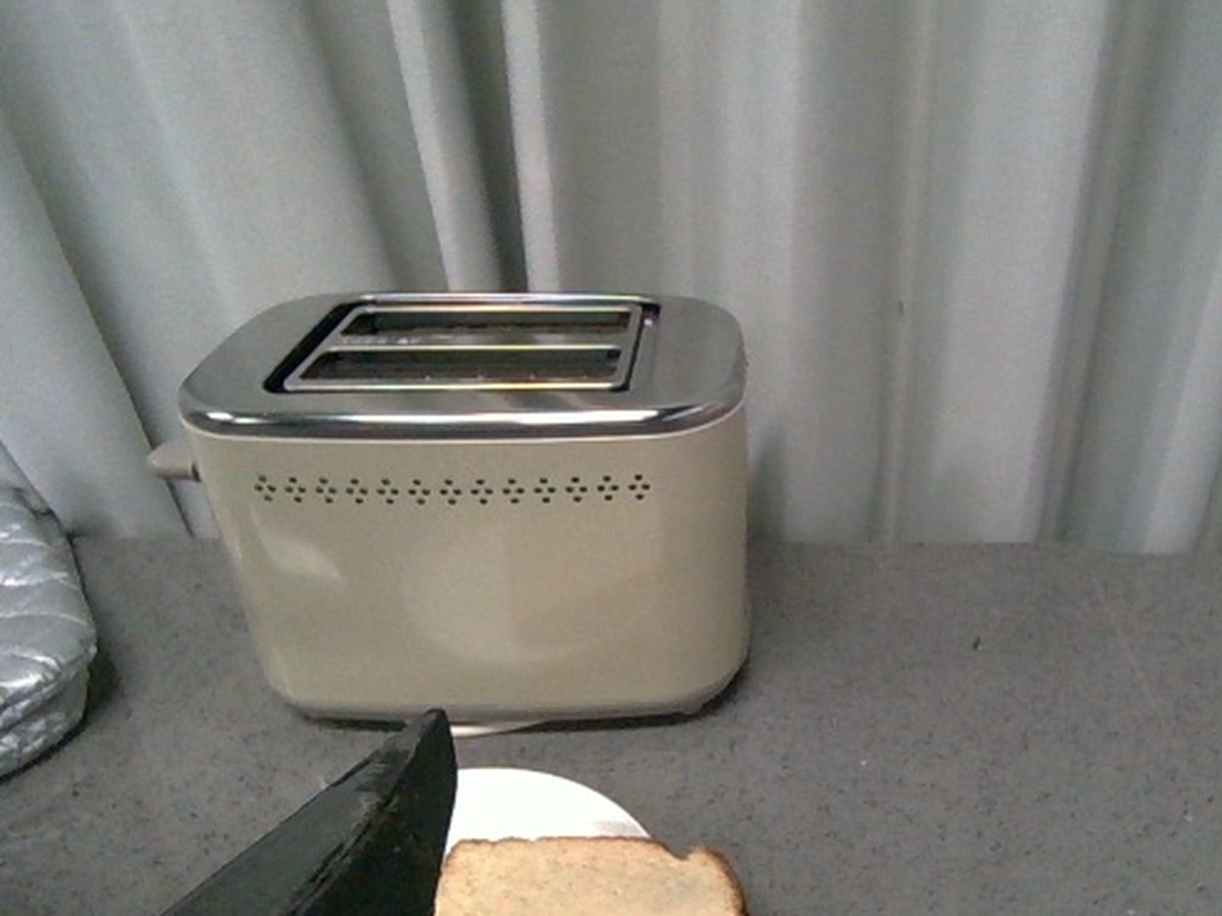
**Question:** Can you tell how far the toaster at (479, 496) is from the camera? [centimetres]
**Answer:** 42.5 centimetres

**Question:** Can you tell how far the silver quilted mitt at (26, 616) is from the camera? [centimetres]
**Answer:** 52.2 centimetres

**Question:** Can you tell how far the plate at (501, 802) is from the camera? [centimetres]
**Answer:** 45.0 centimetres

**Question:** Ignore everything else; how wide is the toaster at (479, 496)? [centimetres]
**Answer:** 23.8 centimetres

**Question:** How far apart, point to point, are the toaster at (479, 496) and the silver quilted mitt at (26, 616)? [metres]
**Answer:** 0.293 metres

